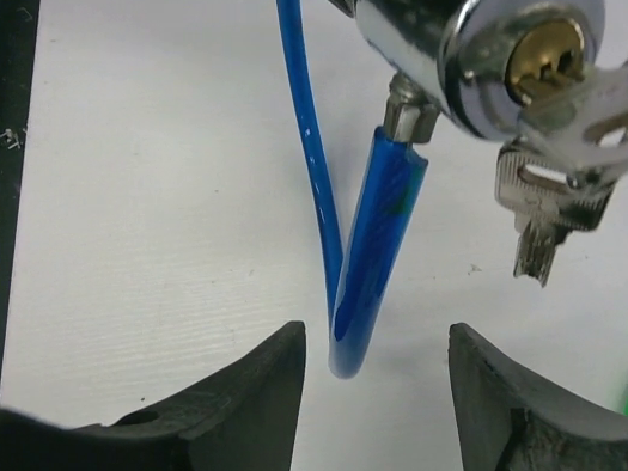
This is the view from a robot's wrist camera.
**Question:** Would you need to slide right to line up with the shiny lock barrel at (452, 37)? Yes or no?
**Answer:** yes

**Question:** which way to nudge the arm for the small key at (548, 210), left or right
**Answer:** right

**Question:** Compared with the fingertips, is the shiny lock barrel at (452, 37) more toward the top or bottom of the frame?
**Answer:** top

